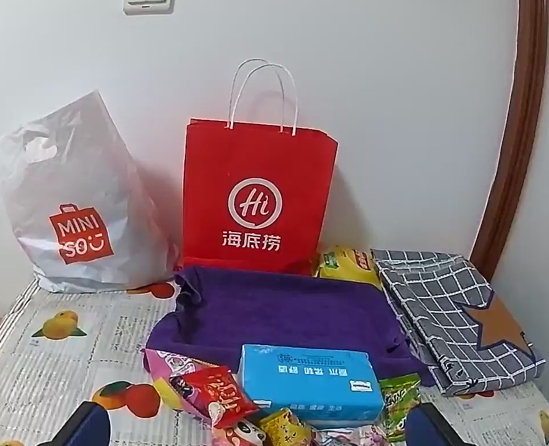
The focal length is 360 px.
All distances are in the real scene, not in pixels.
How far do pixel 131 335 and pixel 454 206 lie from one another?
0.725m

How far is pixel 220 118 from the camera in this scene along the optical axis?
2.053ft

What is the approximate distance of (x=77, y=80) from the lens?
550 millimetres

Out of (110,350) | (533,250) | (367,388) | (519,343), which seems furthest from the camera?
(533,250)

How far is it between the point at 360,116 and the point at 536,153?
0.430 m

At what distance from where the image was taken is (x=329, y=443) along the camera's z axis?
302mm

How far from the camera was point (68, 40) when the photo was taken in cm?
51.8

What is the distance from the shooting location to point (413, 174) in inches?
28.24

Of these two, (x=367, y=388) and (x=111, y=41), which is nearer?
(x=367, y=388)

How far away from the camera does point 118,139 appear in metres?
0.487

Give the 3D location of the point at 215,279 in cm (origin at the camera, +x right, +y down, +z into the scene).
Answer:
(-10.0, 9.4, 58.5)

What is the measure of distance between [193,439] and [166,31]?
63.4 cm

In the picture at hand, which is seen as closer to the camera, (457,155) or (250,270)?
(250,270)

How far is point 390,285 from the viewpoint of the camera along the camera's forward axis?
0.582m

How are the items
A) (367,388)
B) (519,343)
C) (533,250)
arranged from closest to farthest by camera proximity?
(367,388)
(519,343)
(533,250)

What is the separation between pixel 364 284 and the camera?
615mm

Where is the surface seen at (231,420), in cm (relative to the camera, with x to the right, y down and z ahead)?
(-3.8, 17.6, 28.0)

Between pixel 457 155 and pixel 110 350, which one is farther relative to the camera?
pixel 457 155

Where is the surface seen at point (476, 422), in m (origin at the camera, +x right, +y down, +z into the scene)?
(0.286, 0.254, 0.371)

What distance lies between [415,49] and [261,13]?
30.5 centimetres

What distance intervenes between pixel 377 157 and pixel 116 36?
54.9cm

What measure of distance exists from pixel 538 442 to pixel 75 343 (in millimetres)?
688

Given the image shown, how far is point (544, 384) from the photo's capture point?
52.8 cm
